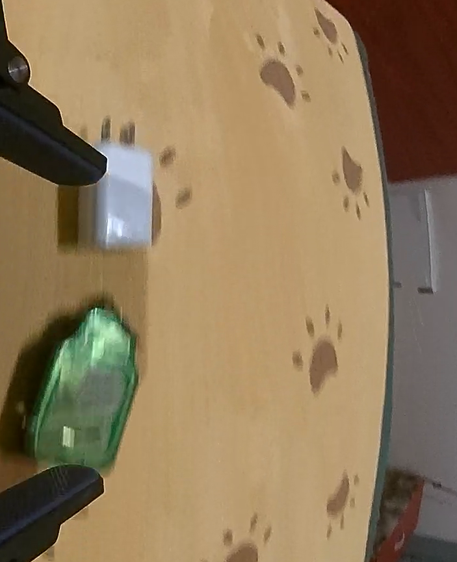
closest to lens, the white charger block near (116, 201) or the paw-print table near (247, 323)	the white charger block
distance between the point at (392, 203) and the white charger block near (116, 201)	1593 mm
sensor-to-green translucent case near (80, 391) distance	144 mm
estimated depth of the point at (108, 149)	155 mm
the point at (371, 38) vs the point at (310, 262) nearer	the point at (310, 262)
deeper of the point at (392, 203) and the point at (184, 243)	the point at (392, 203)
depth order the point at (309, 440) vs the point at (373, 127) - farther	the point at (373, 127)
